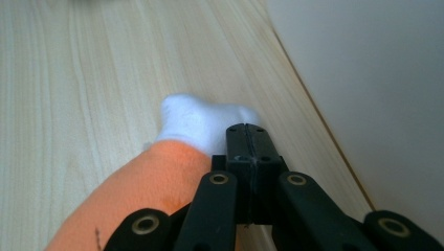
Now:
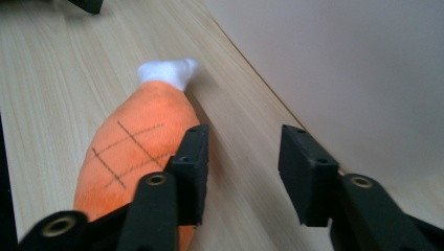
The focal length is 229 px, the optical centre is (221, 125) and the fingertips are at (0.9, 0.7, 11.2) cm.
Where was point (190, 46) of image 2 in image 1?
[231, 64]
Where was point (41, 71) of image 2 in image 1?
[21, 66]
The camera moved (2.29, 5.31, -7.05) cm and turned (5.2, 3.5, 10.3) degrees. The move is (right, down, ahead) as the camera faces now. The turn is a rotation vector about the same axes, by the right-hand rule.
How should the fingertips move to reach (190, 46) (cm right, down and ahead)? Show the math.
Match in image 1: (231, 64)
Lens distortion: small
With the camera's turn undone = (231, 64) rotated by (-5.2, -3.5, -10.3) degrees = (208, 86)
Disparity in y = 86 - 46 = 40 px
Pixels from centre = 86 - 125 = -39 px
Depth = (focal length * move down - pixels from centre * move ahead) / disparity = (229 * 5.31 - (-39) * (-7.05)) / 40 = (1215.99 - 274.95) / 40 = 941.04 / 40 = 23.5 cm
Right of the camera = (x - centre x) * depth / focal length = (190 - 221) * 23.5 / 229 = -3.2 cm
Down from the camera = (y - centre y) * depth / focal length = (46 - 125) * 23.5 / 229 = -8.1 cm
From the fingertips = (right, down, depth) - fingertips = (-3.2, -8.1, 23.5) - (0.9, 0.7, 11.2) = (-4.1, -8.8, 12.3) cm
Between the fingers? no
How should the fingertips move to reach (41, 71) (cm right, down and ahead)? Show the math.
Match in image 1: (21, 66)
Lens distortion: small
With the camera's turn undone = (21, 66) rotated by (-5.2, -3.5, -10.3) degrees = (-8, 124)
Disparity in y = 124 - 71 = 53 px
Pixels from centre = 124 - 125 = -1 px
Depth = (focal length * move down - pixels from centre * move ahead) / disparity = (229 * 5.31 - (-1) * (-7.05)) / 53 = (1215.99 - 7.05) / 53 = 1208.94 / 53 = 22.8 cm
Right of the camera ~ -18.2 cm
Down from the camera ~ -5.4 cm
From the fingertips = (right, down, depth) - fingertips = (-18.2, -5.4, 22.8) - (0.9, 0.7, 11.2) = (-19.1, -6.1, 11.6) cm
Between the fingers? no
